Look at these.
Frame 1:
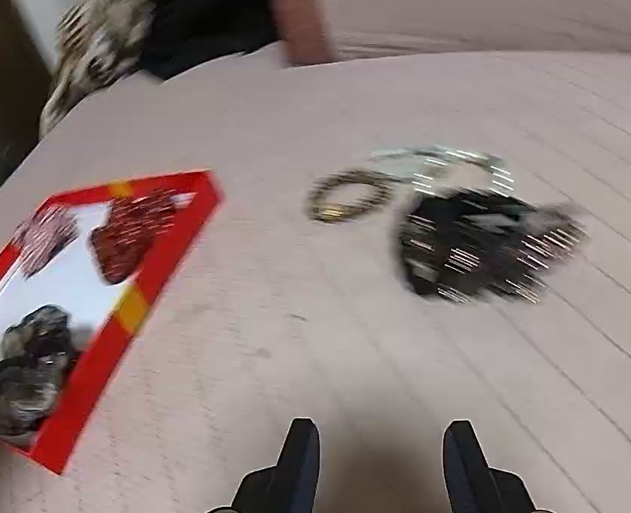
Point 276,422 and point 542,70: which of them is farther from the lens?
point 542,70
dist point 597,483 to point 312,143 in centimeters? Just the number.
36.3
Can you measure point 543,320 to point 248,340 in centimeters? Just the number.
17.1
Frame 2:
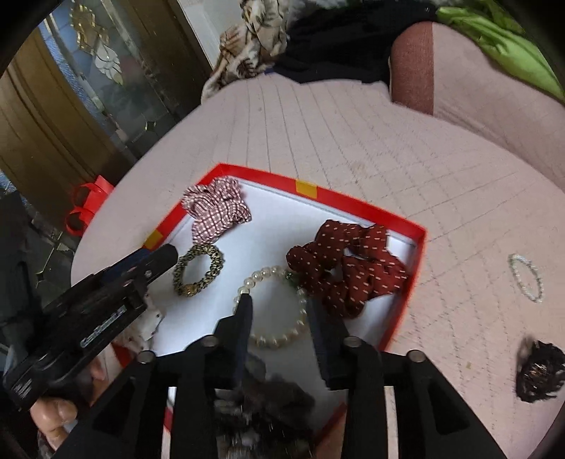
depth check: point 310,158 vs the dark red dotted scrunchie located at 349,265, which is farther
point 310,158
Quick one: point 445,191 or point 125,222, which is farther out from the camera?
point 125,222
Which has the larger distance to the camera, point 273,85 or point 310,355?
point 273,85
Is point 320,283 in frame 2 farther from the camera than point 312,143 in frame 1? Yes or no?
No
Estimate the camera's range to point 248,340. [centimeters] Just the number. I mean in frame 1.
27.6
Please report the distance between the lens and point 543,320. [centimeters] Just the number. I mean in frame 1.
22.3
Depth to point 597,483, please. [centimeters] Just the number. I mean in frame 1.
15.3
